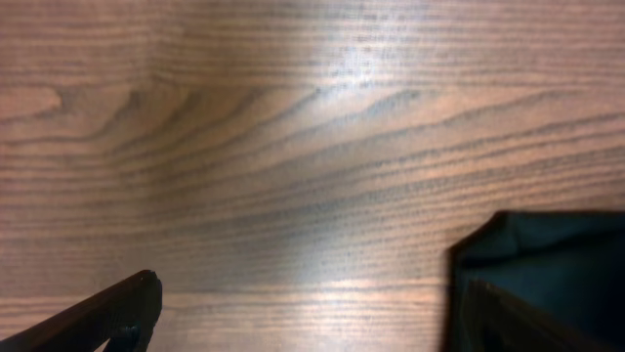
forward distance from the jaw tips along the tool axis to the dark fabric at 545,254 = 9.1 cm
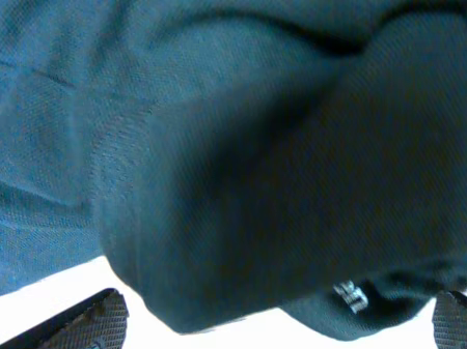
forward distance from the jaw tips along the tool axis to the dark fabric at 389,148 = 0.9 cm
